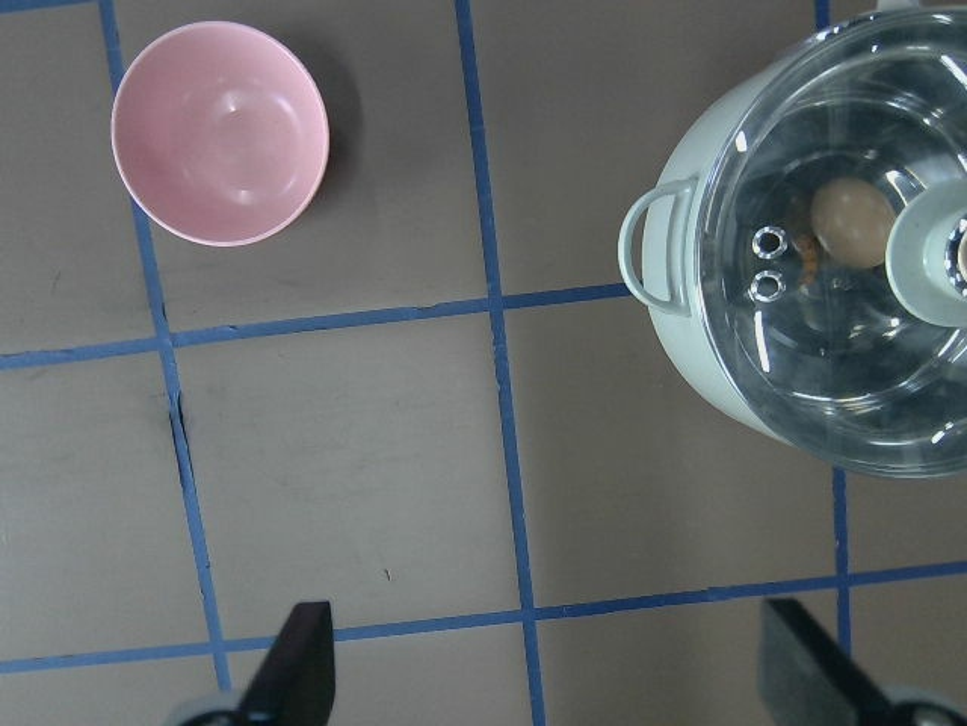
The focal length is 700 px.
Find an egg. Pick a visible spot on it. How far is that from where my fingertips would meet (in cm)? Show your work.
Where the fingertips would meet: at (541, 616), depth: about 16.0 cm
Egg: at (851, 215), depth: about 41.3 cm
Forward = object depth - fingertip depth = 41.3 - 16.0 = 25.3 cm
Right of the fingertips: about 20.2 cm
Down from the fingertips: about -14.5 cm
Straight-line distance = sqrt(forward^2 + right^2 + down^2) = sqrt(25.3^2 + 20.2^2 + (-14.5)^2) = 35.5 cm
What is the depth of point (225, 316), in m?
0.502
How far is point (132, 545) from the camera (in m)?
0.526
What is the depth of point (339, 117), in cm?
48.2
